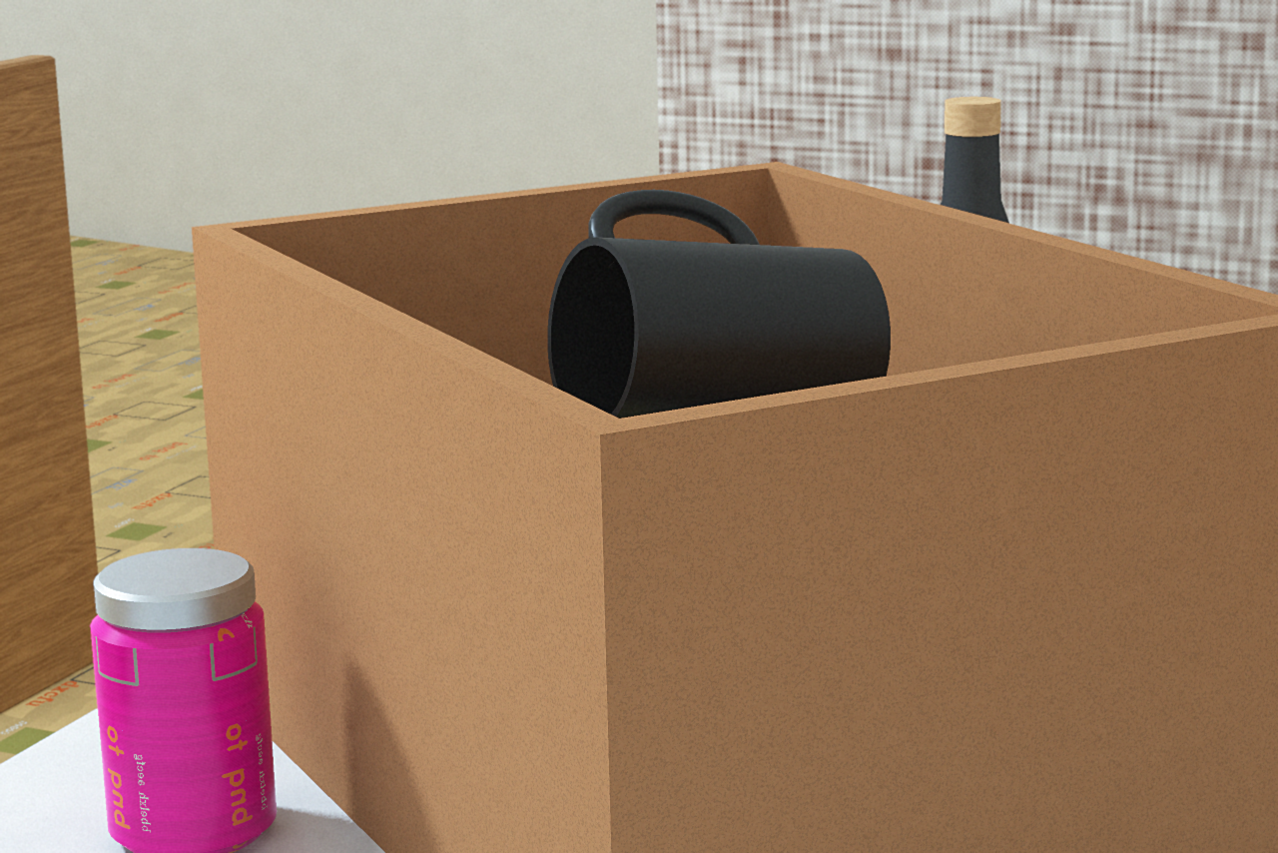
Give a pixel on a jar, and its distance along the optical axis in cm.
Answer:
(183, 702), 96.9 cm

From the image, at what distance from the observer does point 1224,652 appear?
0.907m

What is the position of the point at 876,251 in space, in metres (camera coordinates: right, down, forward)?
(0.108, -0.080, 1.147)

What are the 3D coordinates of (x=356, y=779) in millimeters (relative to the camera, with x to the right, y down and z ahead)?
(-114, 142, 1015)

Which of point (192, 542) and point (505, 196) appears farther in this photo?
point (192, 542)

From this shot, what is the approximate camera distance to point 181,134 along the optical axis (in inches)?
227.80

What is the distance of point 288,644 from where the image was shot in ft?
3.511

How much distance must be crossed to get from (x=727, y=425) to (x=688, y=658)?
0.076 meters

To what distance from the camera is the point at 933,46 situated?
159.8cm

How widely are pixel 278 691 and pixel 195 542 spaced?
8.816 ft

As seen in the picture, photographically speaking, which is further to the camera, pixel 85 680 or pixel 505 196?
pixel 85 680

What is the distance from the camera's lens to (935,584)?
2.751 ft

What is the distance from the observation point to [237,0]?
18.321 ft

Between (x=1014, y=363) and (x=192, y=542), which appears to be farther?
(x=192, y=542)

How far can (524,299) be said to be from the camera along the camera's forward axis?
1177 millimetres

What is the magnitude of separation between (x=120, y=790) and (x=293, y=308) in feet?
0.662

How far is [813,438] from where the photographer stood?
0.802 metres

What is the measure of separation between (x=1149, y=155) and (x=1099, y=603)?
738 millimetres
